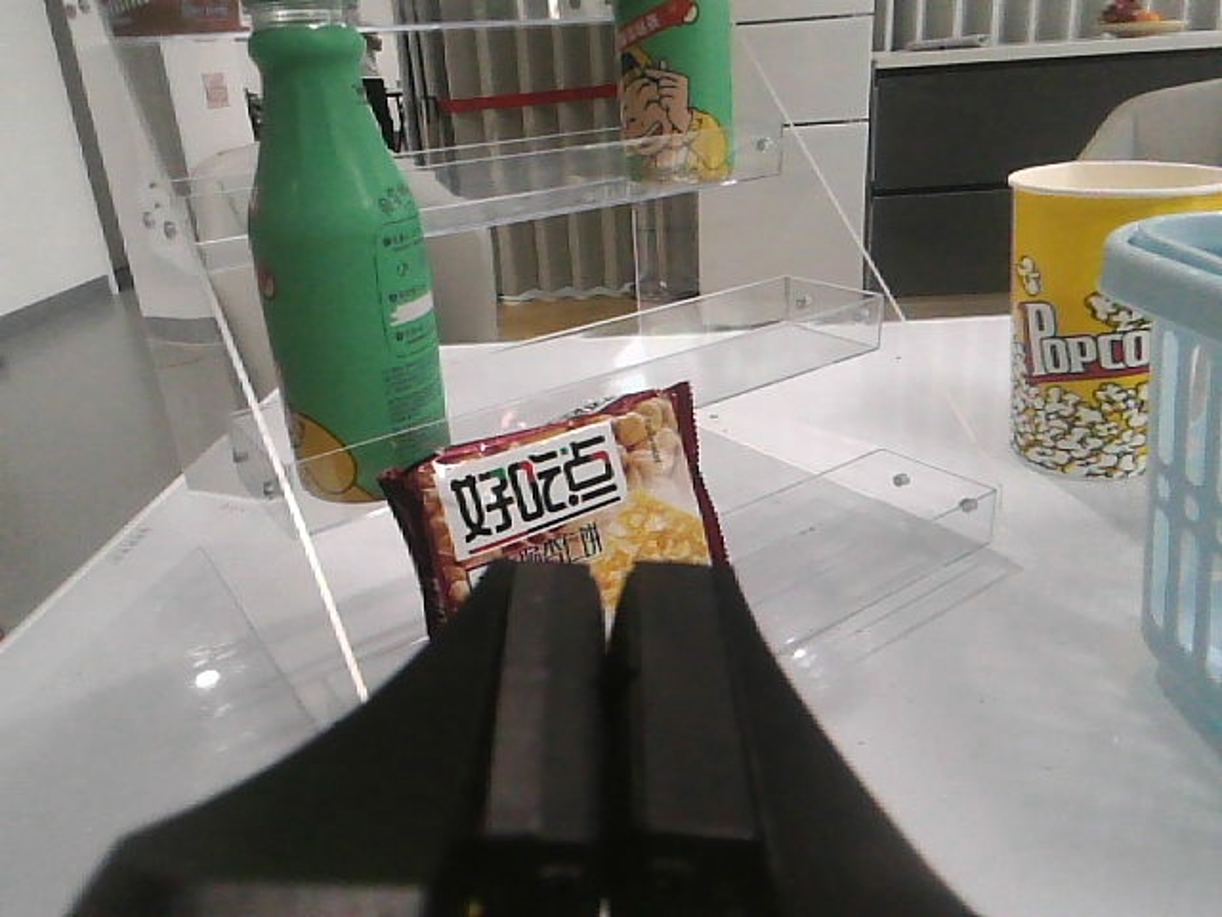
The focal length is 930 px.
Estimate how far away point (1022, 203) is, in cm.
55.7
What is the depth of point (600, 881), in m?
0.07
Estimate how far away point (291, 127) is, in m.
0.34
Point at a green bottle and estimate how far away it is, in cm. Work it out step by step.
Pixel: (337, 239)
Edge pixels: (254, 261), (421, 229)
Size in the image = sqrt((421 - 254)**2 + (261 - 229)**2) = 170 px
Real size ~ 6.3 cm
Distance = focal length * real size / size in the image = 930 * 6.3 / 170 = 34.5 cm
